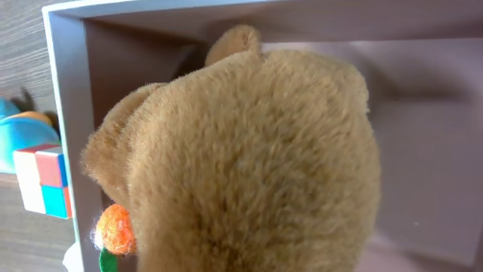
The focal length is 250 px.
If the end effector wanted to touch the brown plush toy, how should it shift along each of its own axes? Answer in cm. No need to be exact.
left: 0 cm, then up: 4 cm, then back: 2 cm
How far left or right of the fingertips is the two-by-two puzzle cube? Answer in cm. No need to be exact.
left: 15 cm
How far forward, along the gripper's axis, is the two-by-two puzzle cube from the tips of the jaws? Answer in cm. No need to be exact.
around 8 cm
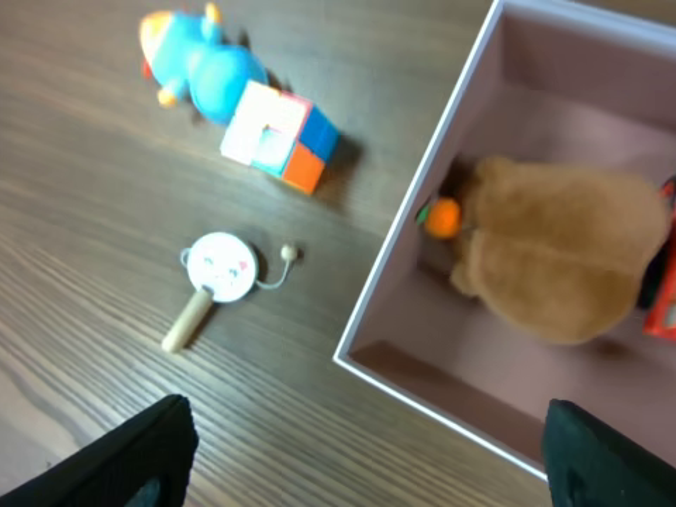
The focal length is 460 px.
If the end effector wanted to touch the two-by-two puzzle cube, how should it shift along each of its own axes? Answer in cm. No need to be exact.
left: 6 cm, then up: 2 cm, then forward: 21 cm
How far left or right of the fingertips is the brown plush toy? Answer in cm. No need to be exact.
right: 8 cm
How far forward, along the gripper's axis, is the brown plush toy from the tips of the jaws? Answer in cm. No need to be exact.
around 12 cm
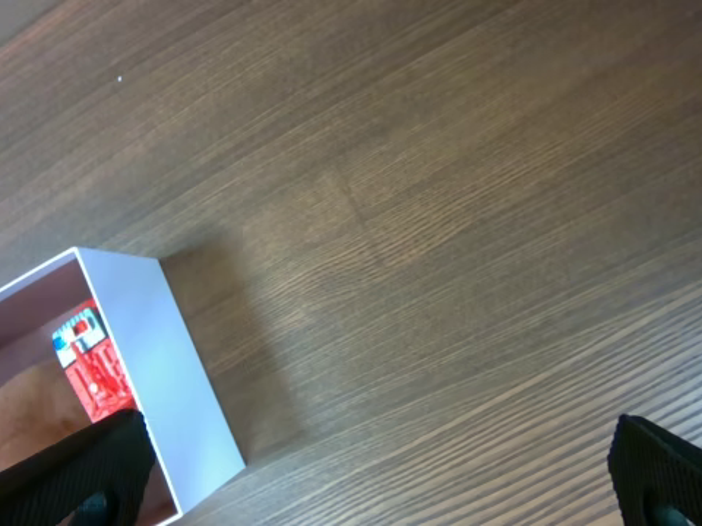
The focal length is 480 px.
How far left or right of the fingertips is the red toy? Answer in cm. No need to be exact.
left: 21 cm
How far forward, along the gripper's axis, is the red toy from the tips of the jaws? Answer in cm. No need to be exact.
around 20 cm
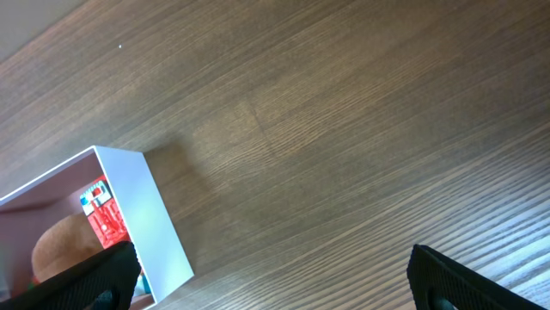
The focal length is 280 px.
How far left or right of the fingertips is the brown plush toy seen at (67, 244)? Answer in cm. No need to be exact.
left: 25 cm
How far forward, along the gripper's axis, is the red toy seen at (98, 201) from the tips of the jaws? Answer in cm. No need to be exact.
around 21 cm
